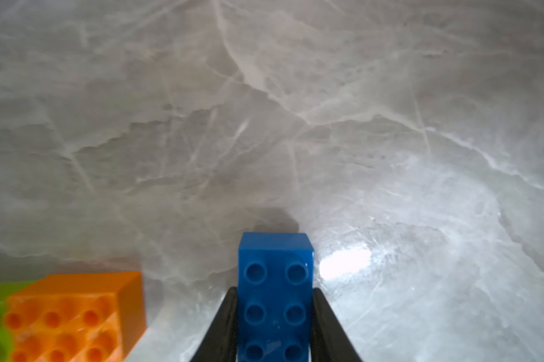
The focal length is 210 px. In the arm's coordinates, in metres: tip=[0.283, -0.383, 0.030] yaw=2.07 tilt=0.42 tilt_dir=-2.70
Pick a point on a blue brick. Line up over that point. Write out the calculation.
Blue brick: at (275, 305)
Spot straight below the gripper: (273, 300)
Error right in the image ≈ 0.000 m
Error up in the image ≈ 0.004 m
Image right, in the arm's axes = (cos(yaw), sin(yaw)) = (cos(2.07), sin(2.07)) = (-0.479, 0.878)
Image up, in the arm's axes = (-sin(yaw), cos(yaw)) = (-0.878, -0.479)
Move = error right × image right + error up × image up = 0.000 × (-0.479, 0.878) + 0.004 × (-0.878, -0.479) = (-0.004, -0.002) m
Goal = tip + move = (0.283, -0.383) + (-0.004, -0.002) = (0.279, -0.385) m
Length of the move = √((-0.004)² + (-0.002)²) = 0.004 m
Lined up before the move (within 0.02 m)? 0.004 < 0.02, so yes
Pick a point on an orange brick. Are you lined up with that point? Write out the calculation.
Orange brick: at (73, 318)
Spot straight below the gripper: (273, 300)
Error right in the image ≈ -0.088 m
Error up in the image ≈ -0.004 m
Image right, in the arm's axes = (cos(yaw), sin(yaw)) = (cos(2.07), sin(2.07)) = (-0.479, 0.878)
Image up, in the arm's axes = (-sin(yaw), cos(yaw)) = (-0.878, -0.479)
Move = error right × image right + error up × image up = -0.088 × (-0.479, 0.878) + (-0.004) × (-0.878, -0.479) = (0.046, -0.075) m
Goal = tip + move = (0.283, -0.383) + (0.046, -0.075) = (0.329, -0.458) m
Length of the move = √(0.046² + (-0.075)²) = 0.088 m
Lined up (within 0.02 m)? 0.088 ≥ 0.02, so no
